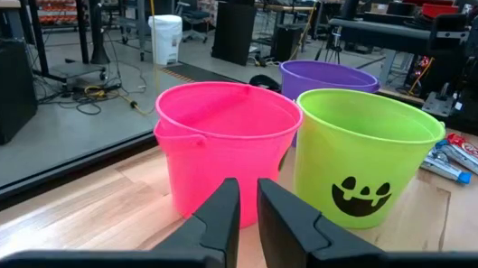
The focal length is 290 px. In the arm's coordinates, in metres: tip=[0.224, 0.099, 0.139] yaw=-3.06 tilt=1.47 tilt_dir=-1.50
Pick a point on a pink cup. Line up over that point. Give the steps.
Pink cup: at (224, 141)
Going straight down, the gripper lands: below the picture
Gap right in the picture ≈ -0.006 m
Gap up in the picture ≈ 0.116 m
Picture right, in the arm's axes = (cos(yaw), sin(yaw)) = (cos(-3.06), sin(-3.06)) = (-0.997, -0.082)
Picture up, in the arm's axes = (-sin(yaw), cos(yaw)) = (0.082, -0.997)
Move = gap right × picture right + gap up × picture up = -0.006 × (-0.997, -0.082) + 0.116 × (0.082, -0.997) = (0.015, -0.115) m
New position = tip + move = (0.224, 0.099) + (0.015, -0.115) = (0.239, -0.016) m
Length of the move = √(0.015² + (-0.115)²) = 0.116 m
Lined up before the move (within 0.02 m)? 0.116 ≥ 0.02, so no
